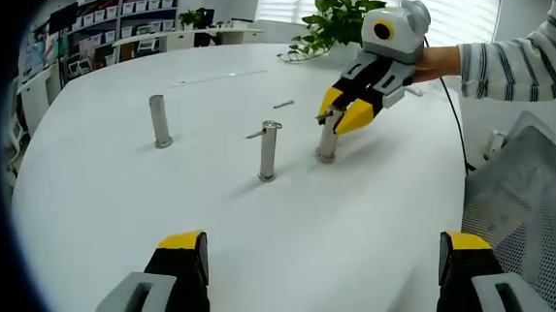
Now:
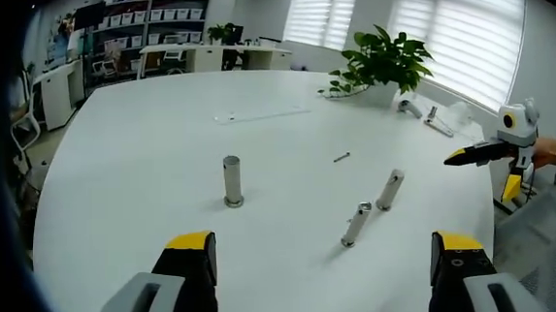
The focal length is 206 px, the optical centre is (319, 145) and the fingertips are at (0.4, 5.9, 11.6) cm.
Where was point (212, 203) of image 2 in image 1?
[144, 147]
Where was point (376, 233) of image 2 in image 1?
[309, 177]
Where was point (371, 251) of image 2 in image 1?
[297, 188]
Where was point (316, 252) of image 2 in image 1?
[233, 183]
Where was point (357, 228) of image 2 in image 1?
[269, 155]
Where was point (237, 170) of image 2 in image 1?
[161, 106]
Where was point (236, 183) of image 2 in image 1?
[161, 120]
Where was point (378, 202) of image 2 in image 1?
[318, 150]
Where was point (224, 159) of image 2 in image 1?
[150, 97]
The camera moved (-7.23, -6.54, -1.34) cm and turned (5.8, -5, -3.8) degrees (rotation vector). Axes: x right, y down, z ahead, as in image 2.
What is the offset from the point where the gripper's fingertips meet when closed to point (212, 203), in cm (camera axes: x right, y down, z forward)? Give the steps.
Same point in image 1: (144, 147)
Lens distortion: too large to triangulate
Depth by eye ≈ 22.8 cm
Right of the camera ≈ -13.5 cm
Down from the camera ≈ 7.4 cm
Offset = (right, down, depth) − fingertips = (-13.5, 7.4, 22.8) − (0.4, 5.9, 11.6) = (-13.9, 1.5, 11.2) cm
Would closing now pinch that exact spot? no
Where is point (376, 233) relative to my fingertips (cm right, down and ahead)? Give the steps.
Same point in image 1: (309, 177)
Lens distortion: too large to triangulate
Depth by eye ≈ 24.7 cm
Right of the camera ≈ 7.4 cm
Down from the camera ≈ 11.5 cm
Offset = (right, down, depth) − fingertips = (7.4, 11.5, 24.7) − (0.4, 5.9, 11.6) = (7.0, 5.6, 13.1) cm
Would closing now pinch that exact spot? no
